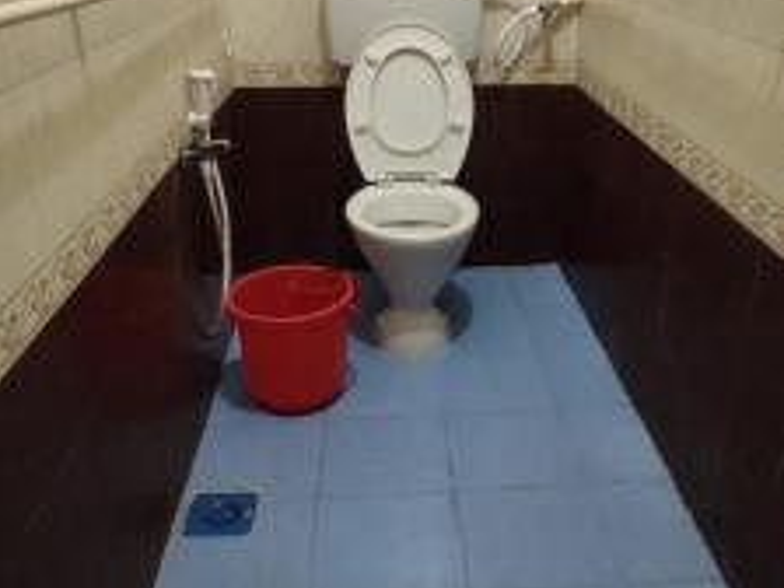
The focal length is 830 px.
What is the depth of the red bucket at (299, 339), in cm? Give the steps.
Edge pixels: (292, 263), (292, 415)
Actual size: about 33.5 cm
Size in pixels = 415 - 263 = 152 px
Depth = focal length * actual size / size in pixels = 830 * 33.5 / 152 = 182.9 cm
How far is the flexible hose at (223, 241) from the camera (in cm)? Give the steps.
Edge pixels: (203, 157), (226, 312)
Actual size: about 33.8 cm
Size in pixels = sqrt((226 - 203)^2 + (312 - 157)^2) = 157 px
Depth = focal length * actual size / size in pixels = 830 * 33.8 / 157 = 178.7 cm
